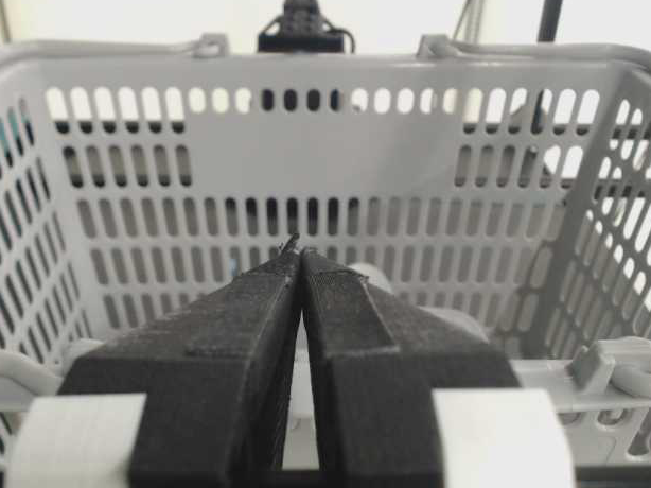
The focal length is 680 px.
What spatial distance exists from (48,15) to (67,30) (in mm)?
33

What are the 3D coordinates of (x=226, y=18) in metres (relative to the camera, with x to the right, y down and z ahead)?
(-0.150, -0.341, 1.014)

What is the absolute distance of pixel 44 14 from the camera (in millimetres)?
1004

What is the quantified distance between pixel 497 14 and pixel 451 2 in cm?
7.9

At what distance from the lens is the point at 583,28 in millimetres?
1089

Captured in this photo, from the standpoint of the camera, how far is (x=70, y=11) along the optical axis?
1003 millimetres

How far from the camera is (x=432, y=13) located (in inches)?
40.96

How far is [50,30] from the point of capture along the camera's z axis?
1.017m

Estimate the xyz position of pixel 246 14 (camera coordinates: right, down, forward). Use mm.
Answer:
(-119, -346, 1010)

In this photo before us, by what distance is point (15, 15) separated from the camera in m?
1.001

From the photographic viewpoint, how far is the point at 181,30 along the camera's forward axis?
1.022 meters

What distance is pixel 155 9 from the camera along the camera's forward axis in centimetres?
100.4

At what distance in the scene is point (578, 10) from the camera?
107.2cm

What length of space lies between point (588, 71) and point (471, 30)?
721 millimetres

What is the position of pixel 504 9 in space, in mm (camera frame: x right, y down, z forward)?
(278, -366, 1049)
